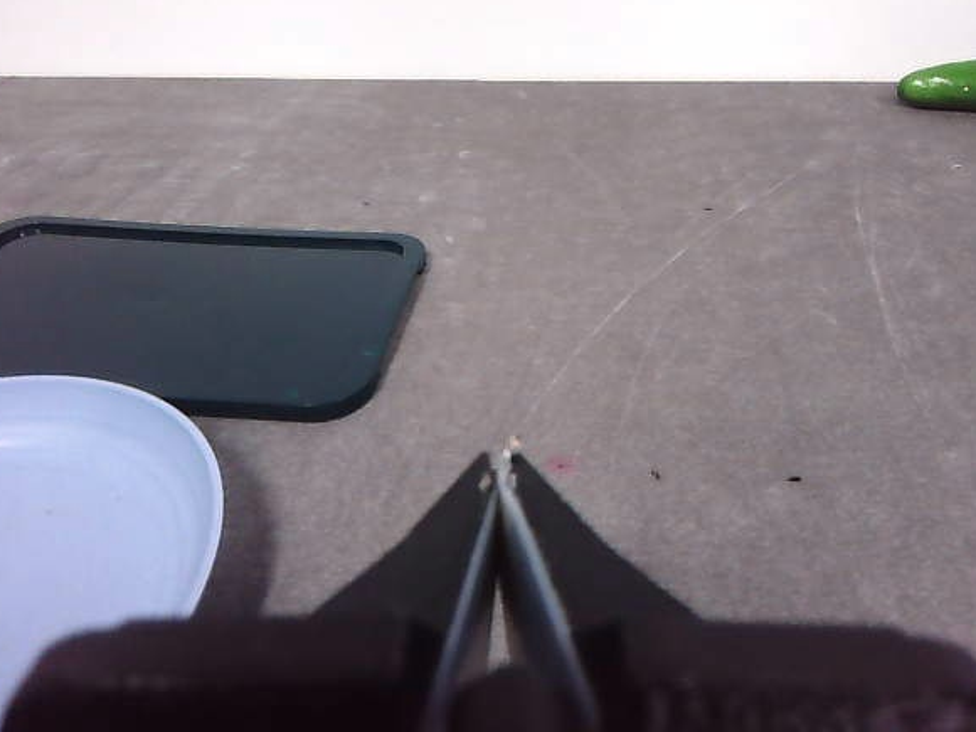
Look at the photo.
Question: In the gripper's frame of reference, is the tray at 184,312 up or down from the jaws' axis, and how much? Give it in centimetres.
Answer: down by 6.2

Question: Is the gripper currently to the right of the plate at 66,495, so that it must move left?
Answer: Yes

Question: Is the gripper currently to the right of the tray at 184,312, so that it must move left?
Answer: Yes

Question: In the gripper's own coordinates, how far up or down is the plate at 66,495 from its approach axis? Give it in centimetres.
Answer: down by 9.3

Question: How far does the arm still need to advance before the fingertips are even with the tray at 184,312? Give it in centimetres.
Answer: 26.0

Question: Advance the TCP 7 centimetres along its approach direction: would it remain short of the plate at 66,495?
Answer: Yes

